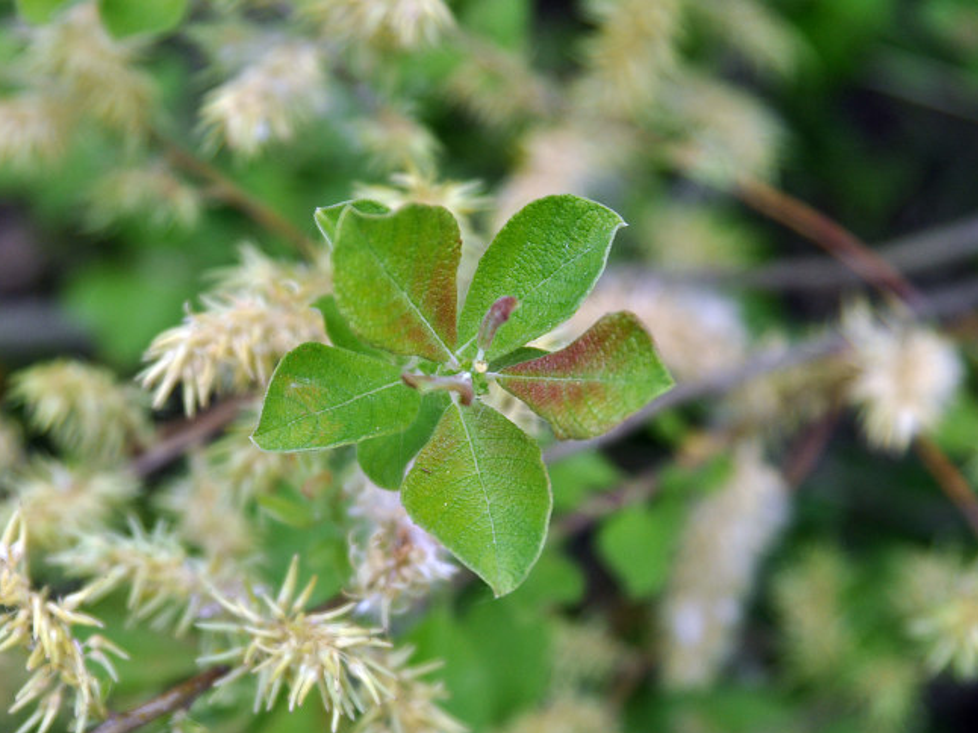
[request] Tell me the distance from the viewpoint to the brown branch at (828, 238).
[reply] 25cm.
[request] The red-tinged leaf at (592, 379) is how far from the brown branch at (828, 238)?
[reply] 12cm.
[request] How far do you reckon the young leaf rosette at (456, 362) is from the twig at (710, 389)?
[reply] 10cm.
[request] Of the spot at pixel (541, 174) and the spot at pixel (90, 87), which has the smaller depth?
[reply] The spot at pixel (90, 87).
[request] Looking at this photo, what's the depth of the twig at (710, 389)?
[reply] 24cm.
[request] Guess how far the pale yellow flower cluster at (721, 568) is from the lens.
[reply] 25cm.
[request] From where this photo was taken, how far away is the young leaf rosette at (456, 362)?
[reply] 16cm.
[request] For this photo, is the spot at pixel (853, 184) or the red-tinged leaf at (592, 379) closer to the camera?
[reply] The red-tinged leaf at (592, 379).
